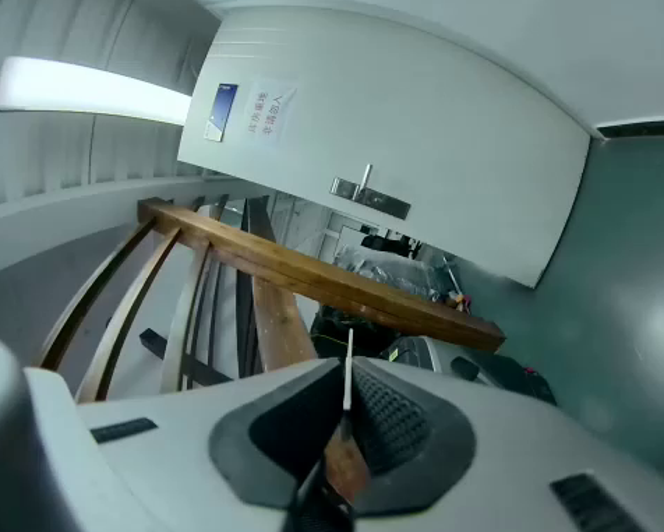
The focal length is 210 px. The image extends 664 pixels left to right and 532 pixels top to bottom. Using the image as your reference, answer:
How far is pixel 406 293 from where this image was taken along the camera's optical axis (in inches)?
43.45

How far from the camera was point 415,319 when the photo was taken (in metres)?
1.013

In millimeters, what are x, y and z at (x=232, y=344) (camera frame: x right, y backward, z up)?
(-1143, -2238, -894)

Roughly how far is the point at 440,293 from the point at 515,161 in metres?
1.102

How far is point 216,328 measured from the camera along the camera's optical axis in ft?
7.667

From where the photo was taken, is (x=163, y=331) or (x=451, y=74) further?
(x=163, y=331)

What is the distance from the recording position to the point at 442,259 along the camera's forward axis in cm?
213.0

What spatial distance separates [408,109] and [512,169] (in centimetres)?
53.8

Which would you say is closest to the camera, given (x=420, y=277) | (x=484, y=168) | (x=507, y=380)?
(x=507, y=380)

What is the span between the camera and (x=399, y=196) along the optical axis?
840 millimetres

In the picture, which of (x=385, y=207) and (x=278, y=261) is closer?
(x=385, y=207)

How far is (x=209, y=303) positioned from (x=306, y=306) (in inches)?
57.68

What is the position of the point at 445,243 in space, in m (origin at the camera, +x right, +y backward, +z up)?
(0.513, -0.873, 0.099)

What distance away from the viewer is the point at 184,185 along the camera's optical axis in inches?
56.76

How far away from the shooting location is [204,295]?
268.3 centimetres

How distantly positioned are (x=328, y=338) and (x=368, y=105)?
1365mm

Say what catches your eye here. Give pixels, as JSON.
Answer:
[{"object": "key", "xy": [346, 372]}]

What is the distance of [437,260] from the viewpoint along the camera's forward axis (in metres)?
2.280
